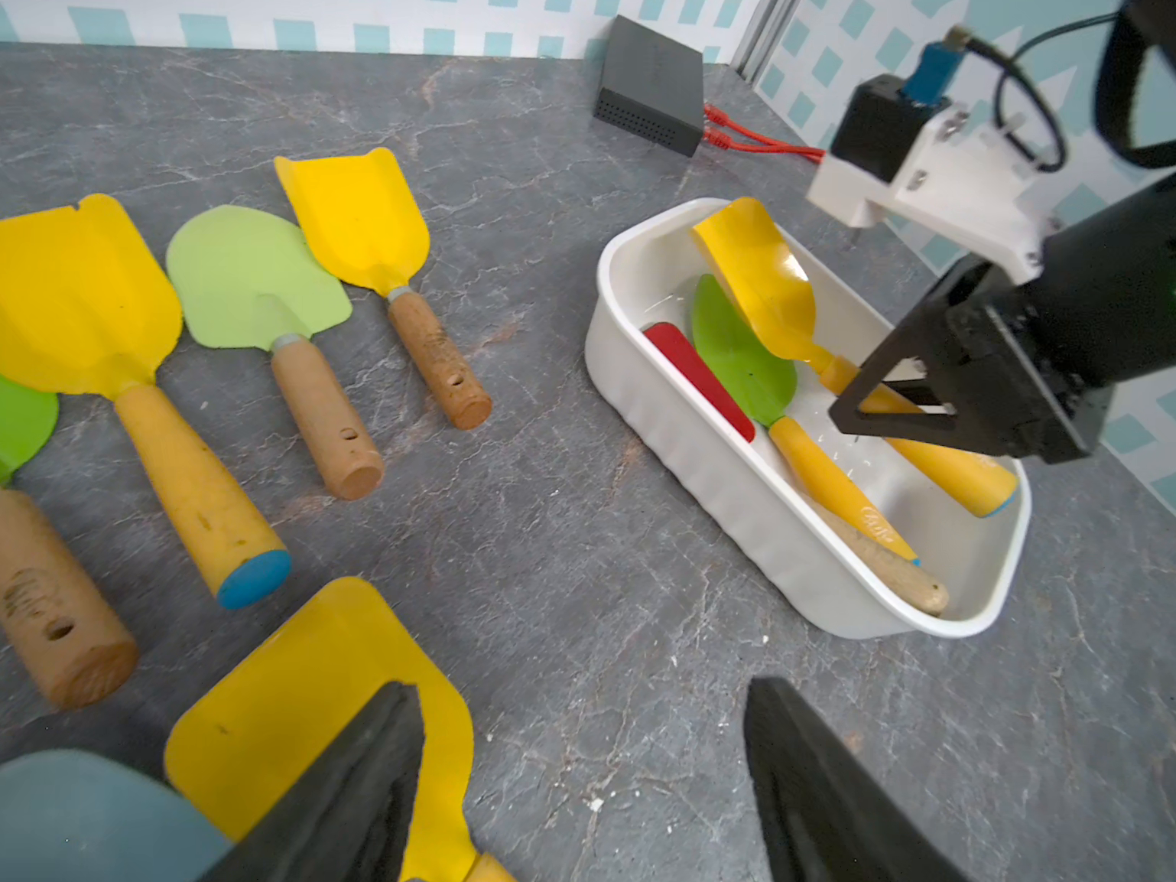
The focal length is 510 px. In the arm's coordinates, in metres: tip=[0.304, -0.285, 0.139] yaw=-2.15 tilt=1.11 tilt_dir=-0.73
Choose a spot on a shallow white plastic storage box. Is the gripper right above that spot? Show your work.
Shallow white plastic storage box: at (734, 476)
Spot straight below the gripper: (480, 764)
Gap right in the image ≈ 0.104 m
Gap up in the image ≈ 0.110 m
Image right, in the arm's axes = (cos(yaw), sin(yaw)) = (cos(-2.15), sin(-2.15)) = (-0.547, -0.837)
Image up, in the arm's axes = (-sin(yaw), cos(yaw)) = (0.837, -0.547)
Move = gap right × image right + gap up × image up = 0.104 × (-0.547, -0.837) + 0.110 × (0.837, -0.547) = (0.035, -0.147) m
Goal = tip + move = (0.304, -0.285) + (0.035, -0.147) = (0.339, -0.432) m
Length of the move = √(0.035² + (-0.147)²) = 0.151 m
Lined up (within 0.02 m)? 0.151 ≥ 0.02, so no
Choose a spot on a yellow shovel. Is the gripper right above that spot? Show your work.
Yellow shovel: at (362, 223)
Spot straight below the gripper: (480, 764)
Gap right in the image ≈ -0.098 m
Gap up in the image ≈ 0.245 m
Image right, in the arm's axes = (cos(yaw), sin(yaw)) = (cos(-2.15), sin(-2.15)) = (-0.547, -0.837)
Image up, in the arm's axes = (-sin(yaw), cos(yaw)) = (0.837, -0.547)
Move = gap right × image right + gap up × image up = -0.098 × (-0.547, -0.837) + 0.245 × (0.837, -0.547) = (0.259, -0.052) m
Goal = tip + move = (0.304, -0.285) + (0.259, -0.052) = (0.563, -0.337) m
Length of the move = √(0.259² + (-0.052)²) = 0.264 m
Lined up (within 0.02 m)? 0.264 ≥ 0.02, so no
